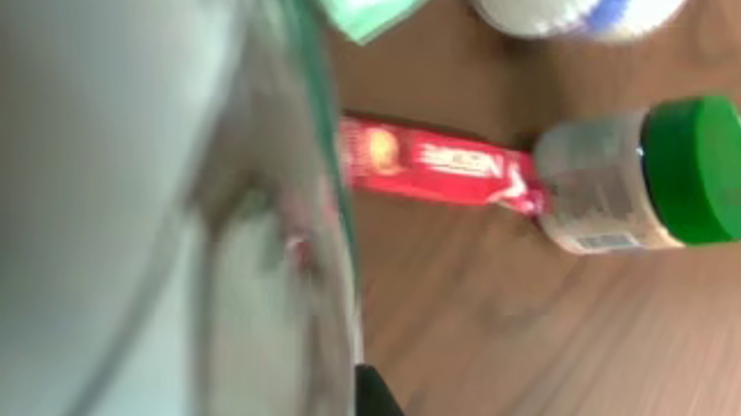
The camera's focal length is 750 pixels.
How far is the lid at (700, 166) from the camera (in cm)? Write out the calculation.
Real size ~ 6.1 cm
Opposite edges: (691, 98), (712, 243)
Size in the image = sqrt((712 - 691)**2 + (243 - 98)**2) = 147 px
Depth = focal length * real size / size in the image = 750 * 6.1 / 147 = 31.1 cm
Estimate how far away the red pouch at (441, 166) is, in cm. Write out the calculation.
Real size ~ 2.7 cm
Opposite edges: (436, 199), (447, 136)
Size in the image = sqrt((447 - 436)**2 + (199 - 136)**2) = 64 px
Depth = focal length * real size / size in the image = 750 * 2.7 / 64 = 31.6 cm
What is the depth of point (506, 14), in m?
0.347
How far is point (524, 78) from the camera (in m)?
0.383
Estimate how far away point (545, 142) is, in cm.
36.4
